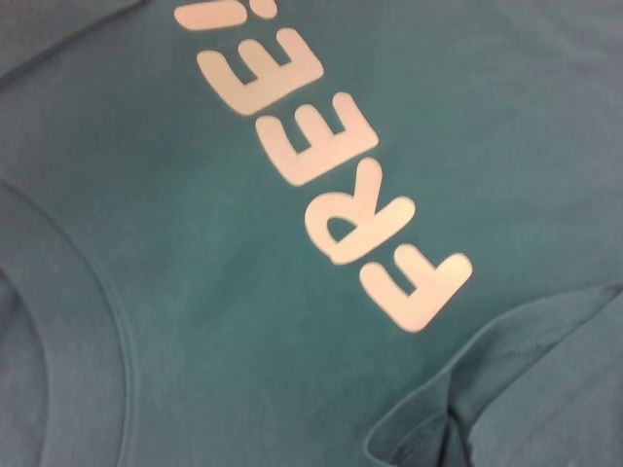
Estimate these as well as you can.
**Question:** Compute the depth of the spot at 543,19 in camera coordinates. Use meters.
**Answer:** 0.347 meters

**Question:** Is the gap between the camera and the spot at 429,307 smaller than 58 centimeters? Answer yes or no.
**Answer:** yes

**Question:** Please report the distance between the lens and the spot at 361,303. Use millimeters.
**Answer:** 236 millimeters

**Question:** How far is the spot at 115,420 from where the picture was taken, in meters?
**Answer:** 0.191 meters

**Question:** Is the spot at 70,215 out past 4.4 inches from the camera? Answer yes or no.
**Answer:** yes

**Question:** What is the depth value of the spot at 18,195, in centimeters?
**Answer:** 21.1 centimeters

